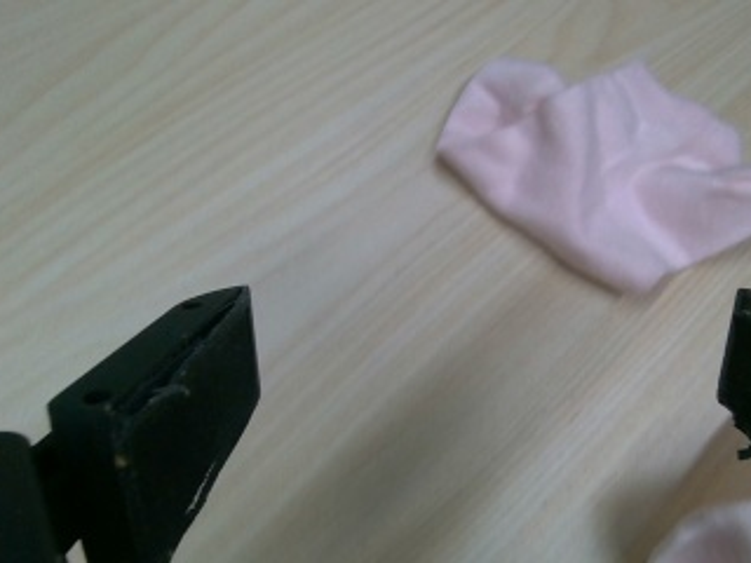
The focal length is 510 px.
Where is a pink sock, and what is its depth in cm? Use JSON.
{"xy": [597, 160], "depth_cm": 20.4}
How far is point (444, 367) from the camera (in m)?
0.17
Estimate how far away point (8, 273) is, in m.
0.16
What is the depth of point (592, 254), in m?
0.19
